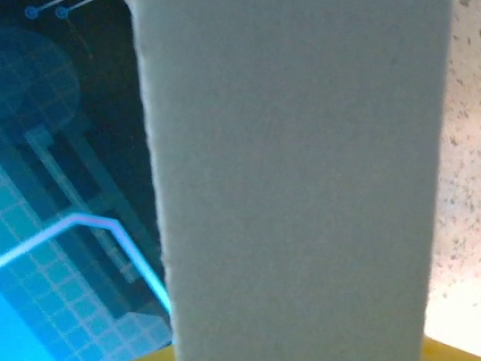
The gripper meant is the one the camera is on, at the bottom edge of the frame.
### How far is the white box at (293, 89) from the end effector fingertips? (in cm) Just the number.
6.6

